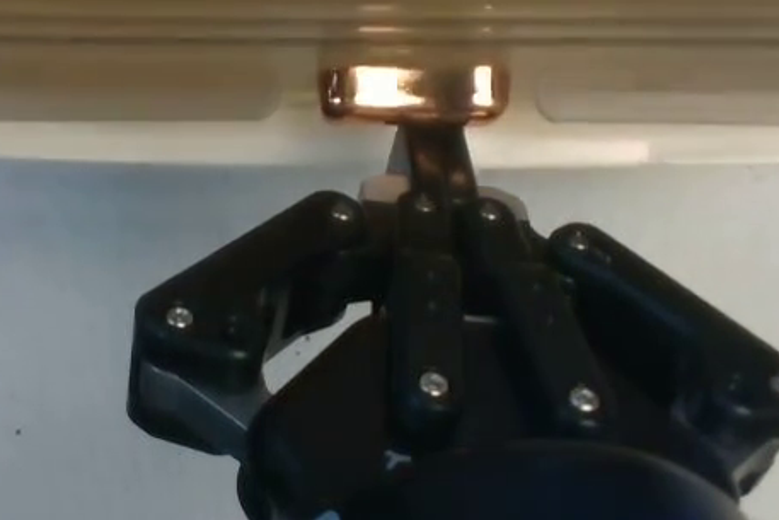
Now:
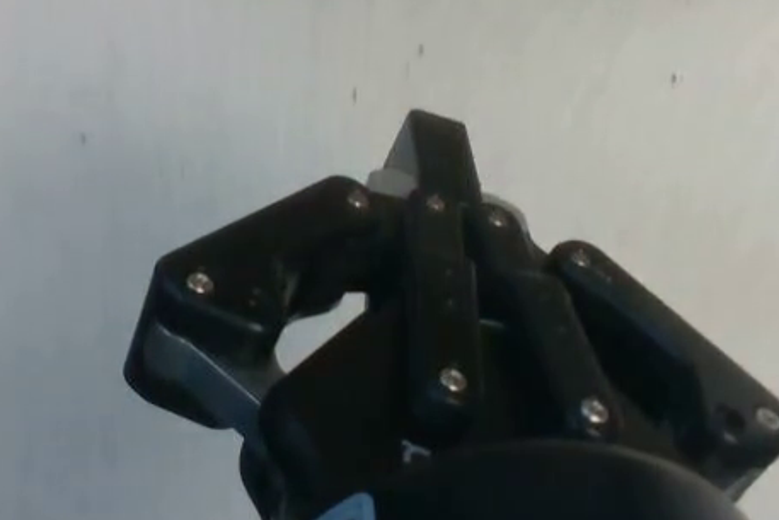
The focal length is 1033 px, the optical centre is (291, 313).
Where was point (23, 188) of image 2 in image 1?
out of view
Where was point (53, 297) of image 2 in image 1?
out of view
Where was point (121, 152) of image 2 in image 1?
[57, 442]
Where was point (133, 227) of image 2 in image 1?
[73, 504]
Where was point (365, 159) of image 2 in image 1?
hidden
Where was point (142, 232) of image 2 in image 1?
[80, 508]
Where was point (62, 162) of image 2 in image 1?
[5, 454]
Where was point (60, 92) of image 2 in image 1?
out of view
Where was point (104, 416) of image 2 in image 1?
out of view
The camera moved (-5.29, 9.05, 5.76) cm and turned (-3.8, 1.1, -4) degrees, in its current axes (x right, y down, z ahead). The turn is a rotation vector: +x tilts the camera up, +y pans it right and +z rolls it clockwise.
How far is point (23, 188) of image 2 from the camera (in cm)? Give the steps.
In image 1: out of view, so can't triangulate
Depth ≈ 45.4 cm
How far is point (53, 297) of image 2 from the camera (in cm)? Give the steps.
In image 1: out of view, so can't triangulate
Depth ≈ 47.1 cm
